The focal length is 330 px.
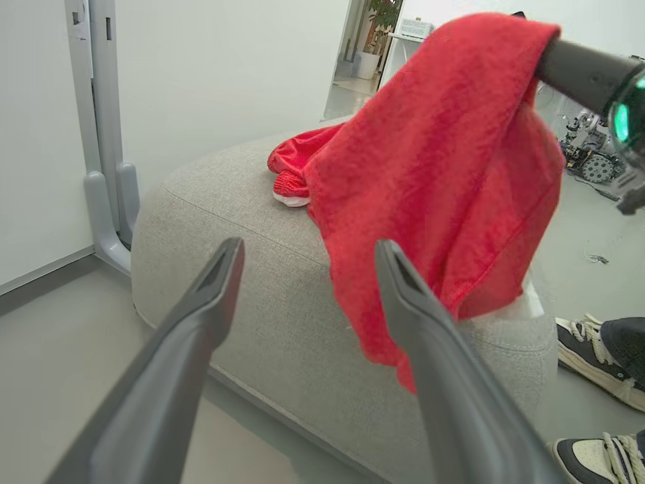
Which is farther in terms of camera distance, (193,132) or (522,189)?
(193,132)

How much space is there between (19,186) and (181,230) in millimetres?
325

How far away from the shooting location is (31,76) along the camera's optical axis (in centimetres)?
43.0

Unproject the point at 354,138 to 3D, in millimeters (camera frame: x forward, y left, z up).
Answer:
(228, -22, 72)

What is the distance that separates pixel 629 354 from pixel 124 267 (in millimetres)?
1039

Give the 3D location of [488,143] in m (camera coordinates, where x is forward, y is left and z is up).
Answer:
(0.171, -0.085, 0.051)

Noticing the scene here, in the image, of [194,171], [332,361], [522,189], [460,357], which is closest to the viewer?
[460,357]

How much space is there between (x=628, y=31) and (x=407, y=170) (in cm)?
350.0

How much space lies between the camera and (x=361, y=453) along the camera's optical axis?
0.396 meters

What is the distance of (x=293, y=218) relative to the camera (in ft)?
1.275

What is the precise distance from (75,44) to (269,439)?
0.689 m

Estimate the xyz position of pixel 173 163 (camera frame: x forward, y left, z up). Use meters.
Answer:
(0.760, 0.358, 0.190)

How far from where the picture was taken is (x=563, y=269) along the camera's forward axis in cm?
136.7

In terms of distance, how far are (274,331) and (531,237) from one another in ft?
0.894

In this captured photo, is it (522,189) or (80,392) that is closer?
(522,189)

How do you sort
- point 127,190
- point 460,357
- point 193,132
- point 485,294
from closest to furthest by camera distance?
point 460,357 → point 485,294 → point 127,190 → point 193,132

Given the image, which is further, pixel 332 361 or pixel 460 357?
pixel 332 361

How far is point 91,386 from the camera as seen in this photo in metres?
0.493

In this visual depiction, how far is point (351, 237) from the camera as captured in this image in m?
0.239

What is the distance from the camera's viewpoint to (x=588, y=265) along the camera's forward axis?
1.449 m

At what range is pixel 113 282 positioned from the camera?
67.9 centimetres

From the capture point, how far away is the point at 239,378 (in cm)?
43.8

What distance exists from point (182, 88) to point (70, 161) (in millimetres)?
287
